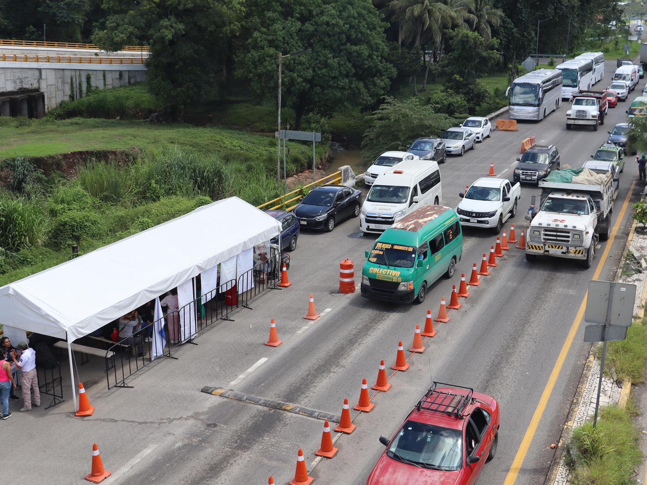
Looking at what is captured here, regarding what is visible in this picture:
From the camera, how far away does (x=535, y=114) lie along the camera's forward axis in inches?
1900

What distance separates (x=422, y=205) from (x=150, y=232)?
12223 millimetres

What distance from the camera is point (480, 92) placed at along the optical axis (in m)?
58.7

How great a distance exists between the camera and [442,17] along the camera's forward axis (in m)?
60.5

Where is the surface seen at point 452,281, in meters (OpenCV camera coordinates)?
(4.10, 1.25, 20.70)

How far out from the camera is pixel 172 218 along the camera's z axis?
25.2 metres

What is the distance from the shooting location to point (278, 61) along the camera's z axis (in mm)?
47639

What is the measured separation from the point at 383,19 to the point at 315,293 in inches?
1973

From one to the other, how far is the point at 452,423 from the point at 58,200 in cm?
2263

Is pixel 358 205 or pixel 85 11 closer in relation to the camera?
pixel 358 205

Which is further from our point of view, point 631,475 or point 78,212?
point 78,212

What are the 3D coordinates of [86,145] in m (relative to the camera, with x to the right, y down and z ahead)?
(-14.05, -5.74, 38.21)

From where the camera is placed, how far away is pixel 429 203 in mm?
26716

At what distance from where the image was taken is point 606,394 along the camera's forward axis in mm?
13395

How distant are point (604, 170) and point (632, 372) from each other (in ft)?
51.0

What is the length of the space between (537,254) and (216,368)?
11650 millimetres

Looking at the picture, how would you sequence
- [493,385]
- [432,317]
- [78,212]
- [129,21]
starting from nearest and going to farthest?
[493,385], [432,317], [78,212], [129,21]

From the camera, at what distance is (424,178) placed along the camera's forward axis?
2646 cm

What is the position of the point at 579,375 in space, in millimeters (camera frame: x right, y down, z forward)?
(5684, 2951, 14494)

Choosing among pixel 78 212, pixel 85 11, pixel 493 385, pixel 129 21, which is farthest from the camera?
pixel 85 11

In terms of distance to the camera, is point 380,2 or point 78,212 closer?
point 78,212

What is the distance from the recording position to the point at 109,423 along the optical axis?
42.8 ft

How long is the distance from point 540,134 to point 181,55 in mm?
27682
